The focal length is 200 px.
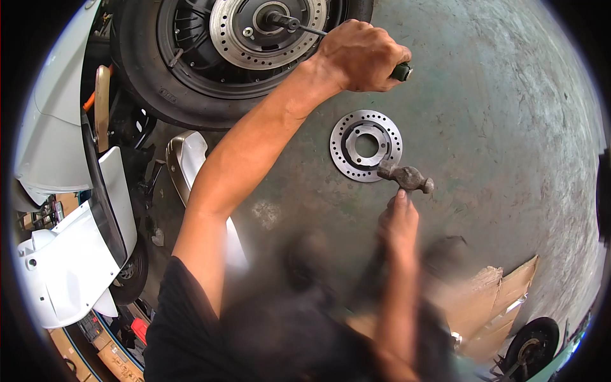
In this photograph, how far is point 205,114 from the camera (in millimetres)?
277

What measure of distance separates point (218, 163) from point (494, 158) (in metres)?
0.641

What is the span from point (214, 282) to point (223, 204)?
9.7 cm

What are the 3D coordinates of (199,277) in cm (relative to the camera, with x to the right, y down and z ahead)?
(-11.7, 8.0, 16.3)

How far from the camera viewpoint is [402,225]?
0.309 metres

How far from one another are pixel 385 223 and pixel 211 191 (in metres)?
0.298

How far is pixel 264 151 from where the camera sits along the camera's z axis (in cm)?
21.7

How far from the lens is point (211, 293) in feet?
0.528

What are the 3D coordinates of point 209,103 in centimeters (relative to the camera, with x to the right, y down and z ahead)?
(-17.8, -16.3, 27.3)

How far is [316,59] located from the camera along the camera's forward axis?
0.594 ft

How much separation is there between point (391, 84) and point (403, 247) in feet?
0.831

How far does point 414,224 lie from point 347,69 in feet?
0.896

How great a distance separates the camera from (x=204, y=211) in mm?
208

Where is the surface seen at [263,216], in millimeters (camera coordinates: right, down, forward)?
(-148, 53, 561)

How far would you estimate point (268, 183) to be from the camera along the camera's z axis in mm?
530

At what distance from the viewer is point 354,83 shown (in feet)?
0.625

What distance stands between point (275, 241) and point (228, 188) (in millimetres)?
371

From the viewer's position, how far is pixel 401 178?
329 mm
